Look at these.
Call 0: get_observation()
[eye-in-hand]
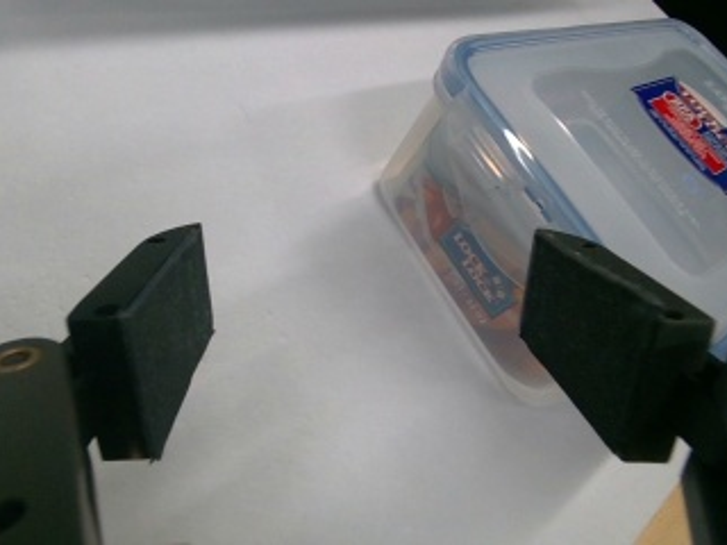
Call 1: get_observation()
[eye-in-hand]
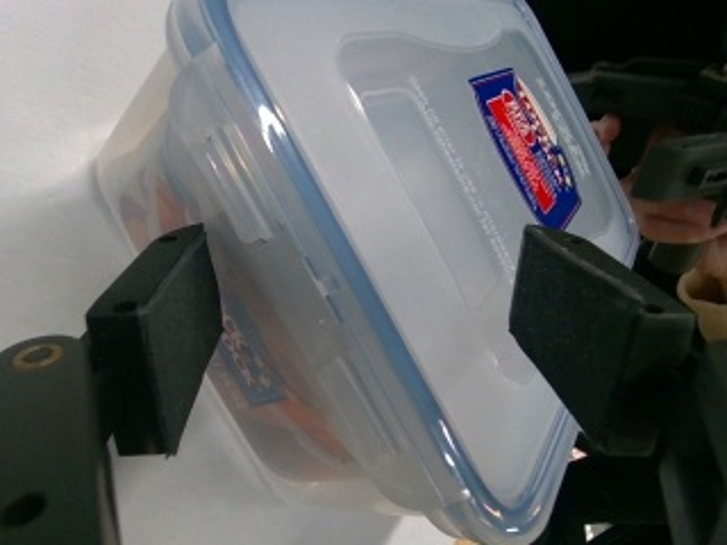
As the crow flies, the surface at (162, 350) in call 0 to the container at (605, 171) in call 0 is 14.4 cm.
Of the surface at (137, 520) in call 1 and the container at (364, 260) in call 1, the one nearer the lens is the container at (364, 260) in call 1.
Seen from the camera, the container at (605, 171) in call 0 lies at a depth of 16.1 cm.
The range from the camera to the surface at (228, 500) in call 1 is 12.3 cm.
